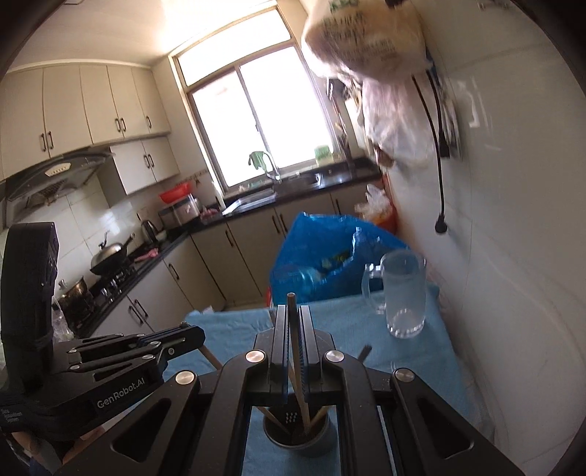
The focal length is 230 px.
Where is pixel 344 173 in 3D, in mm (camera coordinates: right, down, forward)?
(392, -569, 1489)

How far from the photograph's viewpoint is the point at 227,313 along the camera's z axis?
0.62 meters

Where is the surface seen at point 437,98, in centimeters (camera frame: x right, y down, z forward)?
(29.5, -30.8, 29.0)

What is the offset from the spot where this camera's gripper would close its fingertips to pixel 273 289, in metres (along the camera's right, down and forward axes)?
(-0.051, 0.082, 0.618)

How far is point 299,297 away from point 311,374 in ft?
2.25

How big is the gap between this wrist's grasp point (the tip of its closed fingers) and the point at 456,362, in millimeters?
356

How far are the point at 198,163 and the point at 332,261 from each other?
175.3 centimetres

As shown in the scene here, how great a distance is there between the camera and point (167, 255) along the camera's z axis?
138.8 centimetres

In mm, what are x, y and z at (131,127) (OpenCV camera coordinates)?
(-1277, -1024, 1278)

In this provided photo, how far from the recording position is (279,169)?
192.9 cm

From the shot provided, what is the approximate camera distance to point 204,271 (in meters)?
1.76

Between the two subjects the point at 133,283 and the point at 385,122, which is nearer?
the point at 385,122

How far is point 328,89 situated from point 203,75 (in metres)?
1.31

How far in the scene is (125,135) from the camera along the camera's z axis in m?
1.22

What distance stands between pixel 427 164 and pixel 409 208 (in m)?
0.45

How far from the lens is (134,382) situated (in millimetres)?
74

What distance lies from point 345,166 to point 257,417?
178.6 centimetres

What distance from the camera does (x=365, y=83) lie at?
0.39m

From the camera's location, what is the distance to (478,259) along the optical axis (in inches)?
13.55

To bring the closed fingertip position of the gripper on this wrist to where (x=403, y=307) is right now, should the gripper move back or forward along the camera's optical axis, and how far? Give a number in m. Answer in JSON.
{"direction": "forward", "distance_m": 0.217}

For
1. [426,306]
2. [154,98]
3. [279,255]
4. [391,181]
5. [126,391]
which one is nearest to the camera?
[126,391]

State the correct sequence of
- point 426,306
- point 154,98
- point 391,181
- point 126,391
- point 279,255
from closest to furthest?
point 126,391, point 426,306, point 279,255, point 391,181, point 154,98

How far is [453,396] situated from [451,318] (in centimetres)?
38.7

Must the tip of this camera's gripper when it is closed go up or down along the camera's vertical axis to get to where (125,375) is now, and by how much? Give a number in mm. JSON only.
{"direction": "down", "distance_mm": 20}

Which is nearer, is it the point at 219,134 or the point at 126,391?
the point at 126,391

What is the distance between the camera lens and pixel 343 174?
4.833ft
